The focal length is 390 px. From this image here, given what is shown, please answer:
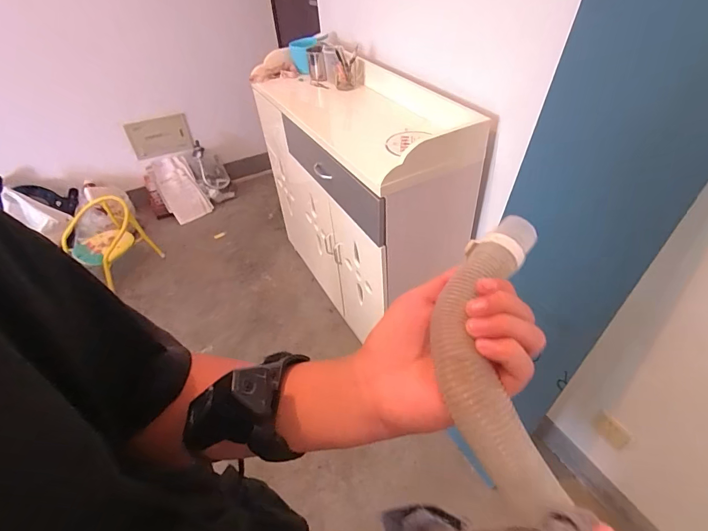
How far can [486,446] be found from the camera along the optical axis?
0.22 m

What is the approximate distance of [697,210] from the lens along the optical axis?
611 mm

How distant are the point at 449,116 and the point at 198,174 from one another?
1.79 metres

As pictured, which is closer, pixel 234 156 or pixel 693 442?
pixel 693 442

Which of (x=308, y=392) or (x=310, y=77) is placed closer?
(x=308, y=392)

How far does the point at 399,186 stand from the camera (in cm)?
89.5

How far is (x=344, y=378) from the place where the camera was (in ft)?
0.85

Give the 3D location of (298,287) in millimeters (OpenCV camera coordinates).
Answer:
(-267, 107, 1900)

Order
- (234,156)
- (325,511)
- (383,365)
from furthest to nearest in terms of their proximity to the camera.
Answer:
(234,156), (325,511), (383,365)

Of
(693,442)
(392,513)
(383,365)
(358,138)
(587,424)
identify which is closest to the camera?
(383,365)

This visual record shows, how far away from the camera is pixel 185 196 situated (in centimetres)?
232.3

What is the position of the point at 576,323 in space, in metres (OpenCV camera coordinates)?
(0.474, 0.122, 0.811)

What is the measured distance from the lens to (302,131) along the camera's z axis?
122.5cm

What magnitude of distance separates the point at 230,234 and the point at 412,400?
2.08 meters

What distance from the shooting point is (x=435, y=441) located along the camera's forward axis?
1.24 m

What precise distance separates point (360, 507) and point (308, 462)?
21.6 cm

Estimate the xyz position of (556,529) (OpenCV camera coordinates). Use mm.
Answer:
(108, 141, 203)

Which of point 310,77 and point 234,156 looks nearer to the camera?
point 310,77

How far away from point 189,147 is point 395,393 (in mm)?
2497

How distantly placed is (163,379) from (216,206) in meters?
2.21

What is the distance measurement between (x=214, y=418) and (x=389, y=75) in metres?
1.21

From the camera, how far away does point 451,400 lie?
226 millimetres

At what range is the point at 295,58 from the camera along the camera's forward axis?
1.48m
